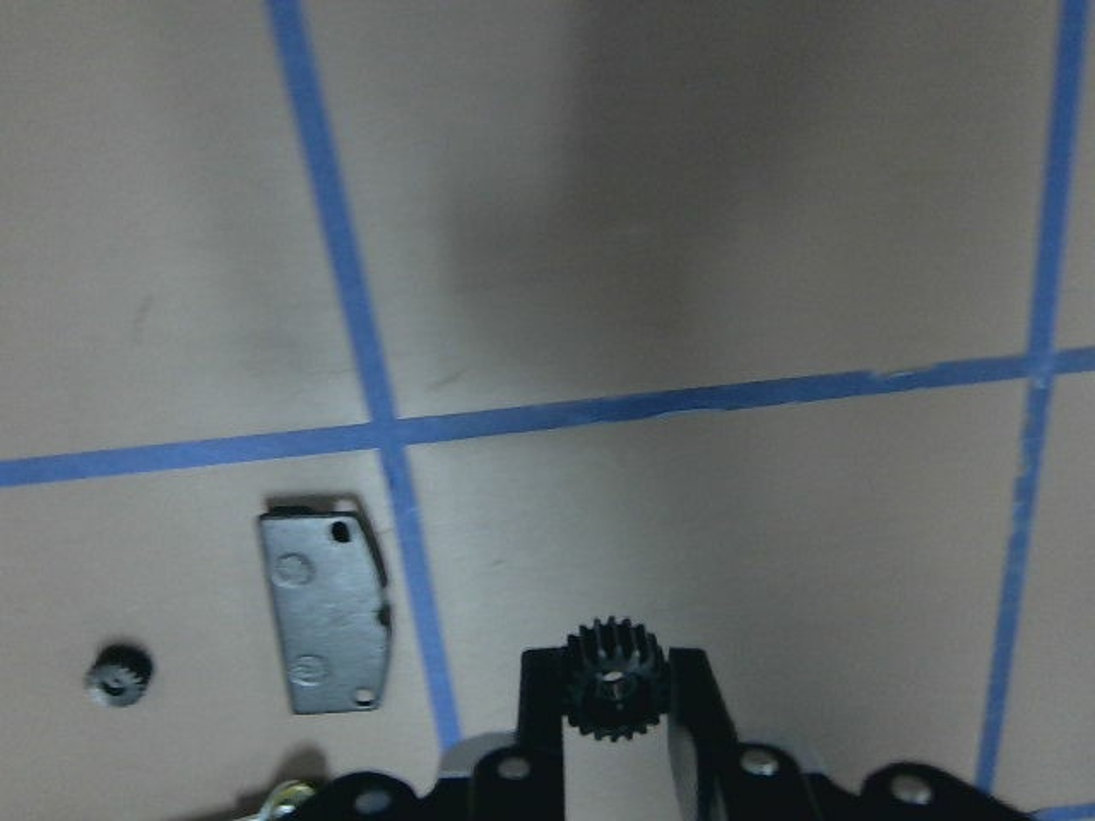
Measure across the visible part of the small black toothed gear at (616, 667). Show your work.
Physical span ≈ 2.3 cm
Opposite edges: (616, 621), (616, 739)
Apparent span = 739 - 621 = 118 px
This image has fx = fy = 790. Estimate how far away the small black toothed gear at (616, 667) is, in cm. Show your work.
Depth = focal length × physical span / apparent span = 790 × 2.3 / 118 = 15.4 cm
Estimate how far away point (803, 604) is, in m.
0.325
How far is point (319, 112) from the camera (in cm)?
24.0
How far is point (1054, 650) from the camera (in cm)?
34.6
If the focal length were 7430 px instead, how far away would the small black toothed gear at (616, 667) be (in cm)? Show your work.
Depth = focal length × physical span / apparent span = 7430 × 2.3 / 118 = 144.8 cm
